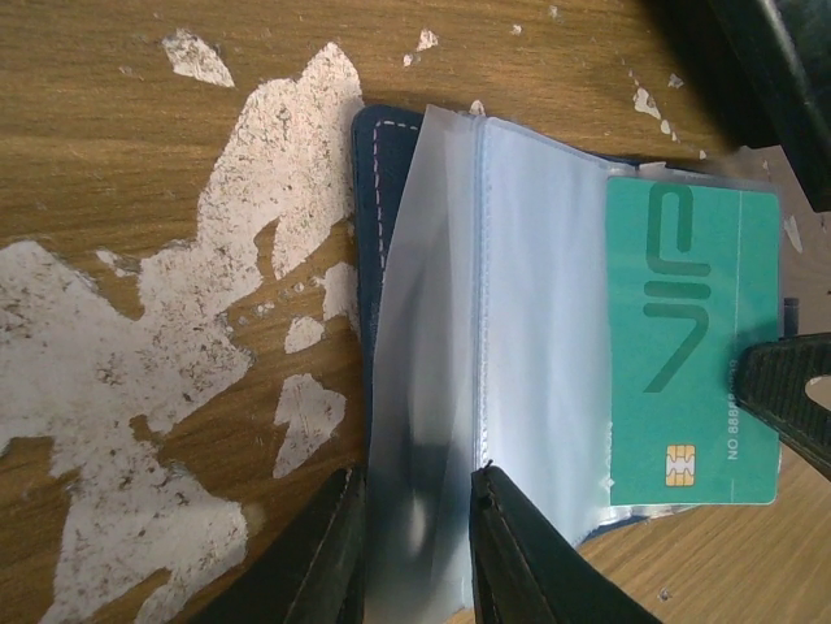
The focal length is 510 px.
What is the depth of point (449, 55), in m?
0.108
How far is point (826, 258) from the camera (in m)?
0.237
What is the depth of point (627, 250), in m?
0.130
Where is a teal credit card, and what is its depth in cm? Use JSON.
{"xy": [694, 250], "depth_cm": 13.3}
